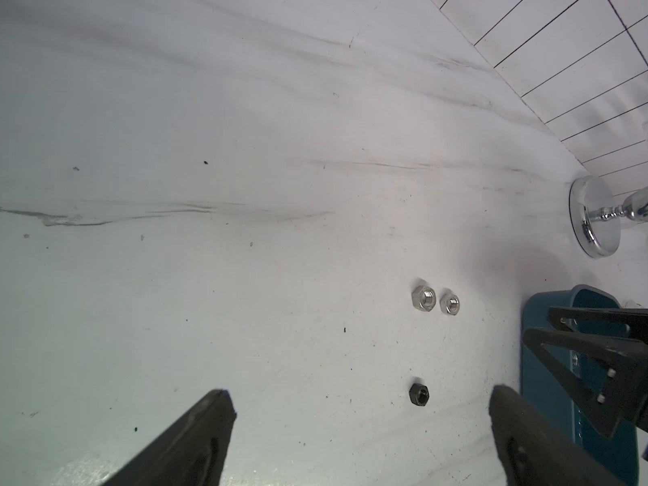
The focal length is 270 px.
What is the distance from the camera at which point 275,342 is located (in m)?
0.229

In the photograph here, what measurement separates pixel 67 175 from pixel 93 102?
0.169ft

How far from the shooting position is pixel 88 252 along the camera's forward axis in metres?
0.190

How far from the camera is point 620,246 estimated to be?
53.0 cm

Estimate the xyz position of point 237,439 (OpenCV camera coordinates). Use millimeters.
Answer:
(-63, 137, 209)

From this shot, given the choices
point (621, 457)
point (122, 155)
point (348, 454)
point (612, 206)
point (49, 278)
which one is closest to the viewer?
point (49, 278)

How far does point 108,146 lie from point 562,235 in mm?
610

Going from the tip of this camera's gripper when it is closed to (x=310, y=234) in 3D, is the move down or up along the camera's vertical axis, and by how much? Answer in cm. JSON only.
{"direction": "up", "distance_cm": 5.8}

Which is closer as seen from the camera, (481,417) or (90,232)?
(90,232)

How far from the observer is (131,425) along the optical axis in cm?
18.7

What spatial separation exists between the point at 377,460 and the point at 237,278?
20.4 cm

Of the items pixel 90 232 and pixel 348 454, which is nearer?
pixel 90 232

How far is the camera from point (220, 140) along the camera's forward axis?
233 millimetres

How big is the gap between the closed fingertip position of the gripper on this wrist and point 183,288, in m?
0.159

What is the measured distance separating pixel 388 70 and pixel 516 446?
35.2 cm

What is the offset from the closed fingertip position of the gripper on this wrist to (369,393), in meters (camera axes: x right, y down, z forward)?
(0.035, 0.084, 0.161)

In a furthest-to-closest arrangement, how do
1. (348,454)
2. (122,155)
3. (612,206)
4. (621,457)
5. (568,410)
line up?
(612,206)
(621,457)
(568,410)
(348,454)
(122,155)

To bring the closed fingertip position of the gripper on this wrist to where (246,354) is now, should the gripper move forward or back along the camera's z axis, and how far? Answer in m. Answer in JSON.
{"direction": "forward", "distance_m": 0.124}

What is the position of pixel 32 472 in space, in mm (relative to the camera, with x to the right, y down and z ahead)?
(-162, 120, 168)

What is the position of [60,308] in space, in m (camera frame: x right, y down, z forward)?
(-0.160, 0.037, 0.182)

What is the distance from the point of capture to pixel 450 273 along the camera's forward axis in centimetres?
31.9

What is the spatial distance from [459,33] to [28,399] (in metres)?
0.577

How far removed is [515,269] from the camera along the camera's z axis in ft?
1.222

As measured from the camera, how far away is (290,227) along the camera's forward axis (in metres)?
0.247

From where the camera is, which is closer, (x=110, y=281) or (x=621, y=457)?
(x=110, y=281)

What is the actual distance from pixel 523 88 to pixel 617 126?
17.7 centimetres

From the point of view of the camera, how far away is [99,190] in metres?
0.197
